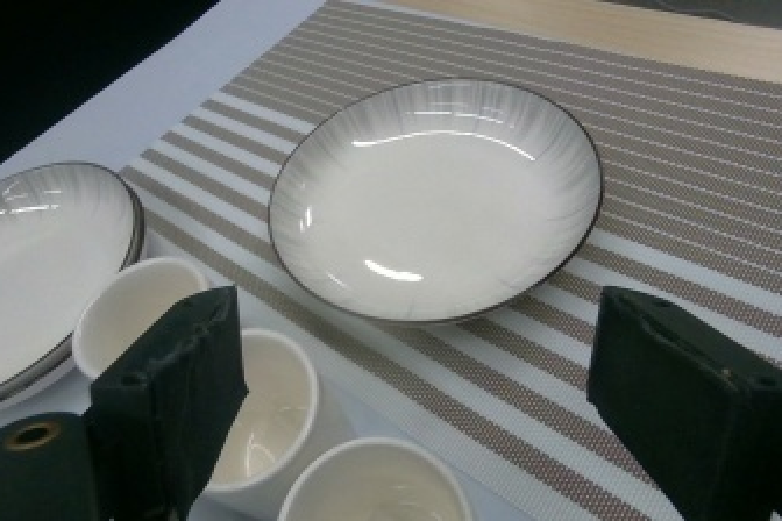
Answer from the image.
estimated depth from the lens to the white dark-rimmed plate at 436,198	31 cm
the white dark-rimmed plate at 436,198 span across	18 cm
